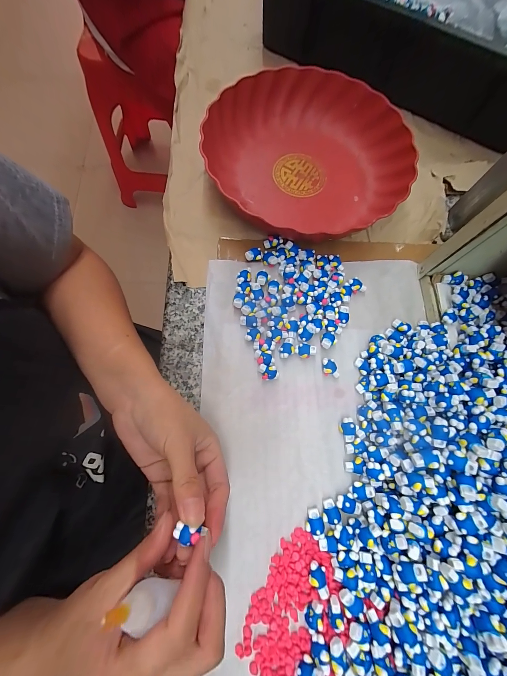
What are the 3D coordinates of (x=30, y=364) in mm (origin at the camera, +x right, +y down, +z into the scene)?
(-157, 19, 185)

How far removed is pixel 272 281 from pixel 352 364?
12.2 centimetres

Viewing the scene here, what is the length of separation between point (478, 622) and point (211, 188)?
46.7 cm

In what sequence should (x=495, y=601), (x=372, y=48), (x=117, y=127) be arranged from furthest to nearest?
1. (x=117, y=127)
2. (x=372, y=48)
3. (x=495, y=601)

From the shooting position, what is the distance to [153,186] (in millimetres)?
1083

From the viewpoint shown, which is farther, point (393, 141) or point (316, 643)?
point (393, 141)

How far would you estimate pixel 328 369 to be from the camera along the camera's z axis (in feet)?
0.856

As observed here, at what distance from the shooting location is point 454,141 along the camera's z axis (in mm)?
369

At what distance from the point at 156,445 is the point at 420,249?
1.178 ft

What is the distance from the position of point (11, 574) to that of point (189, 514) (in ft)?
0.478

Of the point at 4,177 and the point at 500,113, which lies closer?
the point at 4,177

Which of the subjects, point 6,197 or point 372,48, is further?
point 372,48

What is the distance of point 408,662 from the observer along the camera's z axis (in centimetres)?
18.7

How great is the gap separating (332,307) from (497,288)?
0.567ft

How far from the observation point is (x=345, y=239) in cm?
32.3

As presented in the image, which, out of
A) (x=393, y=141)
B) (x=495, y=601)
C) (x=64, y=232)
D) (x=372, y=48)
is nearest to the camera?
(x=495, y=601)

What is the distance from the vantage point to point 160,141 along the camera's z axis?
51.17 inches

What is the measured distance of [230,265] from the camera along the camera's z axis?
0.297 metres

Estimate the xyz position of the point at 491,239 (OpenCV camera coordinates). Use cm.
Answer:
(21.1, -8.7, 23.2)

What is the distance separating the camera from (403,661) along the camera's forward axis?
7.43 inches

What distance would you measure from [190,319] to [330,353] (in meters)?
0.156

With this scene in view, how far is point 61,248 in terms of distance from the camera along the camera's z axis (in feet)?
0.823

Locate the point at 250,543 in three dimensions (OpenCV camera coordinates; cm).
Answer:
(-0.3, 17.6, 22.5)
